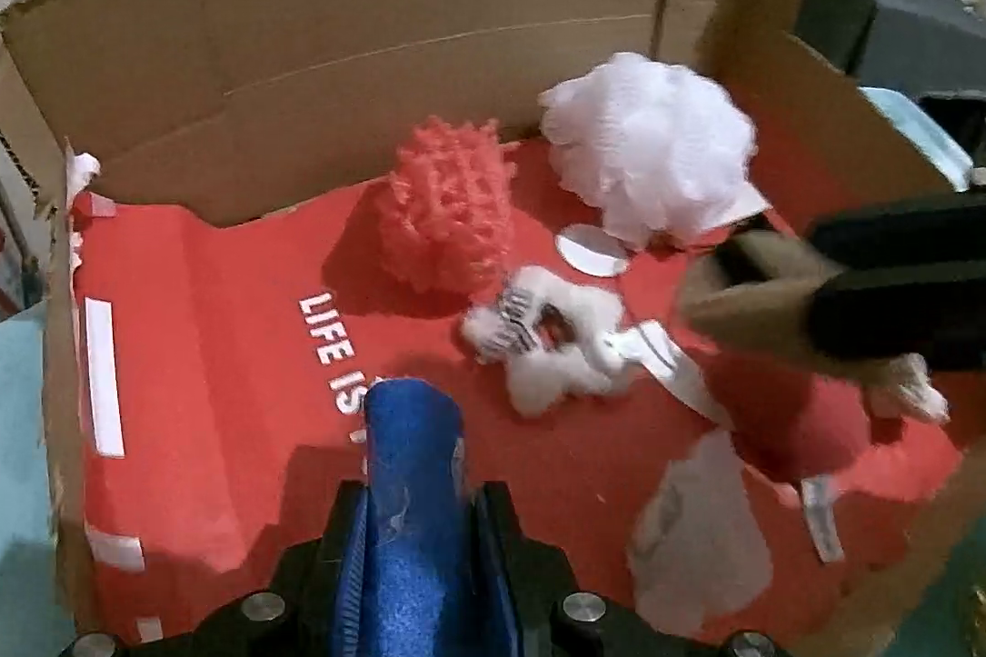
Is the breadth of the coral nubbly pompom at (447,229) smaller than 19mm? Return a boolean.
false
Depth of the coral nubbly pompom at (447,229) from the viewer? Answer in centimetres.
17.5cm
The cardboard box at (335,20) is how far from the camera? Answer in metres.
0.182m
